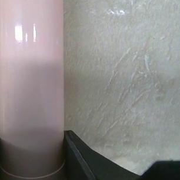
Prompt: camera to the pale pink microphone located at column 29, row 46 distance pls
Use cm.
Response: 10.7 cm.

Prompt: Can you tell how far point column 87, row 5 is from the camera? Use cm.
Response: 14.4 cm.

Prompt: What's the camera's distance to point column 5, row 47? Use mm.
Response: 108 mm.

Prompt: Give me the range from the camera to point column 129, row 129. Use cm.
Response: 16.9 cm.

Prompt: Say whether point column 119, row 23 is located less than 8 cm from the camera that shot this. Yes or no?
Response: No.

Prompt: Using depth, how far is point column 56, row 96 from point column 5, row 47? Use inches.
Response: 1.3 in.

